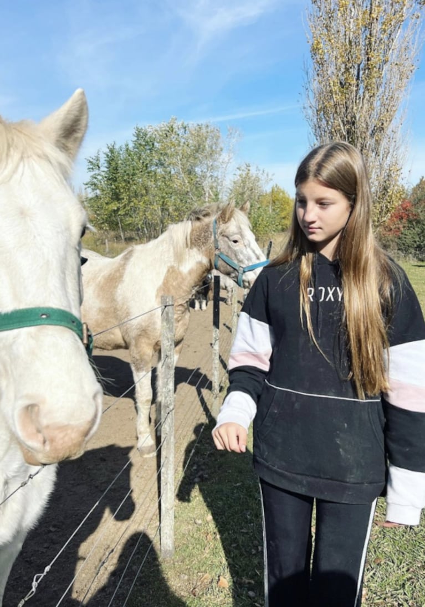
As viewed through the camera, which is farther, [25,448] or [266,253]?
[266,253]

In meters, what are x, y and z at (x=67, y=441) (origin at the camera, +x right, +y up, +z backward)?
(-0.38, -0.36, -0.99)

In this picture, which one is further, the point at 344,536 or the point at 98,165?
the point at 98,165

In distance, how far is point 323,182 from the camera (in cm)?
148

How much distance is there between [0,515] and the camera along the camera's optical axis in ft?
4.64

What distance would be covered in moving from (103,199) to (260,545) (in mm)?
22026

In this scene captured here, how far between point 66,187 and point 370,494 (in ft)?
5.34

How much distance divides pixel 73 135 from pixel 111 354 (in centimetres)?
665

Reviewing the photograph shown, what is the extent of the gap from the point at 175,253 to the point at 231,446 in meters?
3.11

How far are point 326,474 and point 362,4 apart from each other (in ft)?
52.3

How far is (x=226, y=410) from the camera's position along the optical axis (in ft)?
5.17

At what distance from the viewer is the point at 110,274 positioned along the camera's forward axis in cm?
459

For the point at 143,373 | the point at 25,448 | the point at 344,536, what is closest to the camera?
the point at 25,448

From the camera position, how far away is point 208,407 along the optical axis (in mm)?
5395

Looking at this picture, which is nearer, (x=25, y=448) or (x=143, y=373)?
(x=25, y=448)

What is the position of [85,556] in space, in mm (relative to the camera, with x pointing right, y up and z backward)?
(-936, -1865, -2777)

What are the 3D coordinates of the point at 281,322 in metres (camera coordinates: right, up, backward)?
(0.30, -0.08, -1.63)

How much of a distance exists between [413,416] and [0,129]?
1780mm

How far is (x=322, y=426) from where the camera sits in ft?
4.91

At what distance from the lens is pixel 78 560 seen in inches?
108

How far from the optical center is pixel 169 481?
8.93ft

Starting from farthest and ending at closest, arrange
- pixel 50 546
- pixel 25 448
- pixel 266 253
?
pixel 266 253 → pixel 50 546 → pixel 25 448

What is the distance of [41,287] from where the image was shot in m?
1.11
